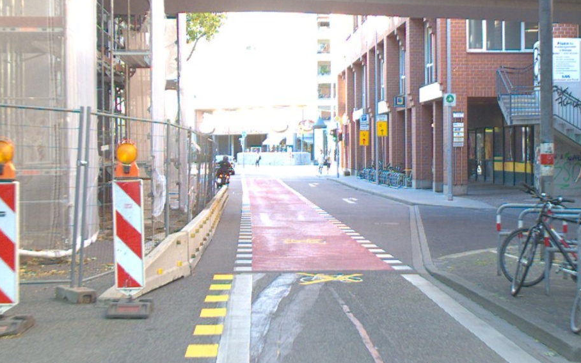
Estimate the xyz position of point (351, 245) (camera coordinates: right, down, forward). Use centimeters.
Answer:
(112, 112, 1891)

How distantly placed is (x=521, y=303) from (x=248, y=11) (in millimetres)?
16511

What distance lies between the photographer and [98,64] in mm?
20510

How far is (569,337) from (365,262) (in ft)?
23.9

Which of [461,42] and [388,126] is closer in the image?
[461,42]

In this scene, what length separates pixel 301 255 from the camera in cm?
1676

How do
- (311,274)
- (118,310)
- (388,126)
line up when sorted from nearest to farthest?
(118,310)
(311,274)
(388,126)

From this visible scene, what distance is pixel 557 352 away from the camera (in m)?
8.48

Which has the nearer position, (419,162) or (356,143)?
(419,162)

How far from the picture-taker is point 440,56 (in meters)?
39.4

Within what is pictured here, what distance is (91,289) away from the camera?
12.5m

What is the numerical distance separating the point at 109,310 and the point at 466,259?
23.3 ft

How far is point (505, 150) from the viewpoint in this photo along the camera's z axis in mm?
47343

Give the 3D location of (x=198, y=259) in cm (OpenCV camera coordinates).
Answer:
(-125, 101, 1418)

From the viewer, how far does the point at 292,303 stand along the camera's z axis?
36.8 ft

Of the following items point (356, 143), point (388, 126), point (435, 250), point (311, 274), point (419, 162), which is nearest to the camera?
point (311, 274)

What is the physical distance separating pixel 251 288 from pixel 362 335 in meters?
3.27

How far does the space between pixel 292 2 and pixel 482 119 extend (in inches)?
989

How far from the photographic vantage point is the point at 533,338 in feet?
29.6

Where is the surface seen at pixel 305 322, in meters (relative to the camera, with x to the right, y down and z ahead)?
(0.15, 1.30, 10.02)

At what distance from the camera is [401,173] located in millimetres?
49637

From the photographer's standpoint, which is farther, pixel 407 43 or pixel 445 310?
pixel 407 43

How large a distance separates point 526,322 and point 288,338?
2.24 m
